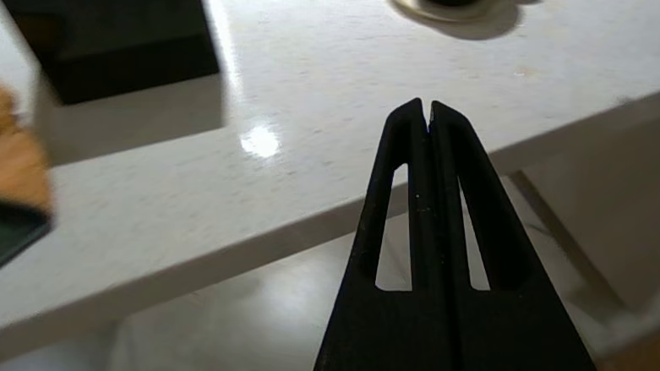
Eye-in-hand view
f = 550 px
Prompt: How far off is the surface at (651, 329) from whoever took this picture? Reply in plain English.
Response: Approximately 47.1 inches.

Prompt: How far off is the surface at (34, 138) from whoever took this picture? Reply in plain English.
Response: Approximately 15.9 inches.

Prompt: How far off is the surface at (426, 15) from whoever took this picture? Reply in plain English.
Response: Approximately 19.6 inches.

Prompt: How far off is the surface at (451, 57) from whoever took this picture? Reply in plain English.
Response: Approximately 18.2 inches.

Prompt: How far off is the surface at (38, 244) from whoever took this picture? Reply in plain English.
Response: Approximately 14.7 inches.

